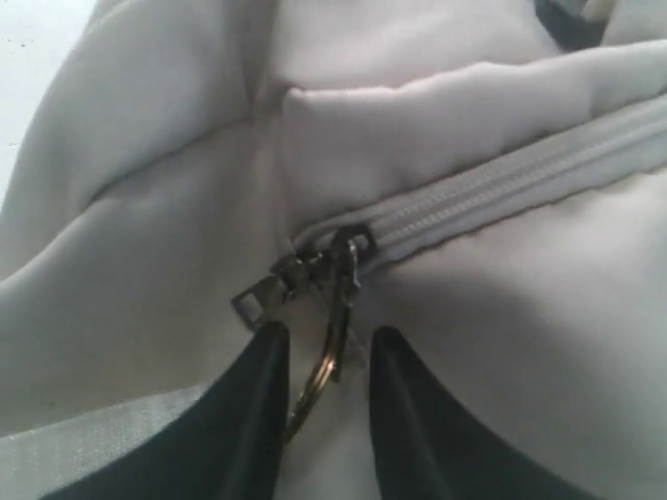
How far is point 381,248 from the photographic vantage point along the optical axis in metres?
0.118

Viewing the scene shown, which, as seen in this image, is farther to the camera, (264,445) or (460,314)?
(460,314)

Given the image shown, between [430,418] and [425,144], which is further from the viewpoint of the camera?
[425,144]

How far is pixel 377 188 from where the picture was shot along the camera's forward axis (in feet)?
0.398

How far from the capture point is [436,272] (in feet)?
0.388

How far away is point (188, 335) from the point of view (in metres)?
0.139

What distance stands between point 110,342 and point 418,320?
0.080 metres

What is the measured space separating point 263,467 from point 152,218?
7.2 cm

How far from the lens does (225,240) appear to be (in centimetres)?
13.8

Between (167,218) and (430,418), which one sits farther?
(167,218)

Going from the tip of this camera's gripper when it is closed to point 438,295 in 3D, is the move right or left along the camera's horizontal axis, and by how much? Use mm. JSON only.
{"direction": "right", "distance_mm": 25}

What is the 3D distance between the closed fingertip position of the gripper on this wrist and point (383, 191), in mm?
43

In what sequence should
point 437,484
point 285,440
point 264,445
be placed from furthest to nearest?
point 285,440 → point 264,445 → point 437,484

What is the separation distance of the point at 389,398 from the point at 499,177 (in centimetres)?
5.7

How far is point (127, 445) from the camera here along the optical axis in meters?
0.129

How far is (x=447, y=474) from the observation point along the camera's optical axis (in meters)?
0.064

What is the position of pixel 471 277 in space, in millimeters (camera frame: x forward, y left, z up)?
(116, -32, -11)

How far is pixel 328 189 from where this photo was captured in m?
0.121

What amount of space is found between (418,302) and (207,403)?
56 mm

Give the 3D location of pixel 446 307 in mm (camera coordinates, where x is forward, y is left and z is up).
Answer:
(118, -26, -18)

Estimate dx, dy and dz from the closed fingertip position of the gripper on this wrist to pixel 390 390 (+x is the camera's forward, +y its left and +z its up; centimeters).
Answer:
(-2.7, -1.1, 0.3)

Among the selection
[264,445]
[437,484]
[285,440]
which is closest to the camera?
[437,484]

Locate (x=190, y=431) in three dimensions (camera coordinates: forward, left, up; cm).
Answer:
(7.3, 2.0, -2.9)

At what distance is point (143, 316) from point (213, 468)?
8.1cm

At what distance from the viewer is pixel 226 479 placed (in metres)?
0.061
